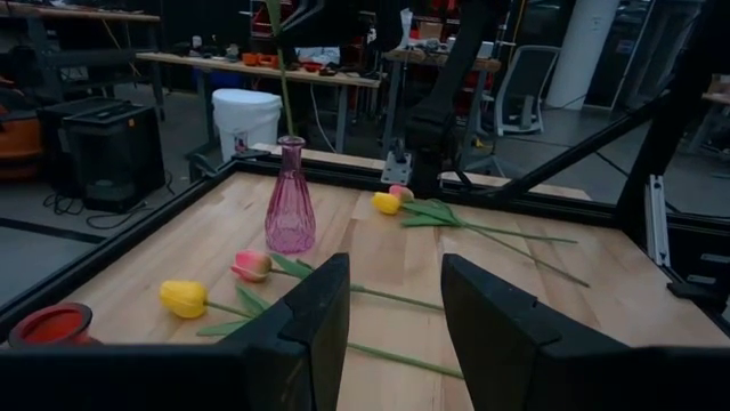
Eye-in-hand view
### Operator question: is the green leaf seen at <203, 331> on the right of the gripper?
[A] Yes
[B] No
B

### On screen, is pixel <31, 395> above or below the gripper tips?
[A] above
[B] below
B

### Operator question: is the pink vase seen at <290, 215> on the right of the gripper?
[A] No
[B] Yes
A

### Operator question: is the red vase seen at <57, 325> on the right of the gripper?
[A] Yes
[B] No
B

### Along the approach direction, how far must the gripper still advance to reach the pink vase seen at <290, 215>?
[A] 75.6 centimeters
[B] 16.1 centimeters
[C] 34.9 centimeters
C

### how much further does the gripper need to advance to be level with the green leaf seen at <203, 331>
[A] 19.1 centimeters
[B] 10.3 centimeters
A

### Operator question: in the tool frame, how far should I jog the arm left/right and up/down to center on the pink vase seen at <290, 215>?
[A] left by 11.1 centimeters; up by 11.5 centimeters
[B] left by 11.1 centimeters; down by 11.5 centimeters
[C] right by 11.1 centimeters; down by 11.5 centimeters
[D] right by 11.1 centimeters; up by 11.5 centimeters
B

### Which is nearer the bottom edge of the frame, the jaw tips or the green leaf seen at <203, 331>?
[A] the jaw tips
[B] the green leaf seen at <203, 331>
B

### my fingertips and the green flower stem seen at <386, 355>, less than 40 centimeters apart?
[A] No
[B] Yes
B

